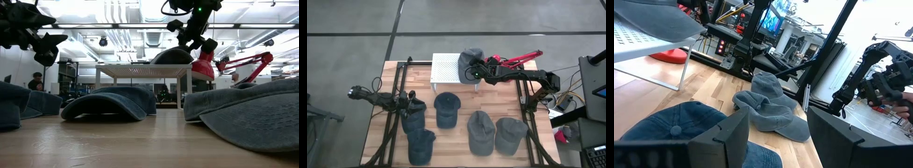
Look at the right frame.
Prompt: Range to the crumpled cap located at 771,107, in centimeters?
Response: The depth is 51.7 cm.

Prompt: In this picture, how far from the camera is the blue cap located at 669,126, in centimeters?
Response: 26.5 cm.

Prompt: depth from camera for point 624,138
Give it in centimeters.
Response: That's 22.4 cm.

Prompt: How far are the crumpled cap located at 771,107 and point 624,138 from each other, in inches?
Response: That's roughly 14.7 in.

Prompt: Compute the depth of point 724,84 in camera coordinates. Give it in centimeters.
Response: The depth is 65.8 cm.

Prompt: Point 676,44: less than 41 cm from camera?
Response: yes

